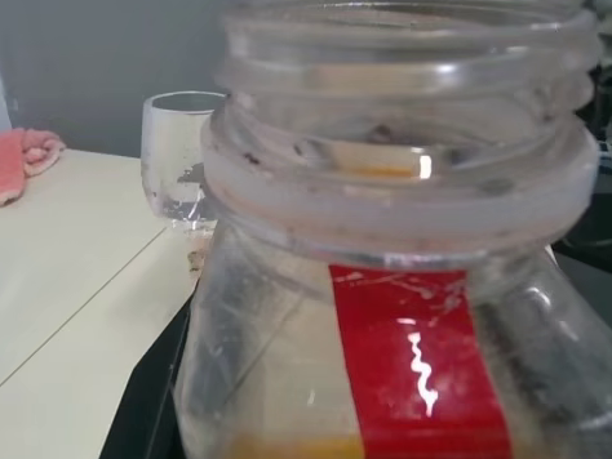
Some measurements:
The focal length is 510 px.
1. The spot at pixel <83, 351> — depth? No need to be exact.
Depth: 37 cm.
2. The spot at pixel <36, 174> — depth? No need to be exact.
Depth: 65 cm.
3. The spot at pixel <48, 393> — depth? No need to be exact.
Depth: 33 cm.
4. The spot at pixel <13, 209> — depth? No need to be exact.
Depth: 56 cm.
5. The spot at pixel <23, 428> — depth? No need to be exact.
Depth: 30 cm.
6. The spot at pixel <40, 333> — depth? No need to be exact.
Depth: 38 cm.
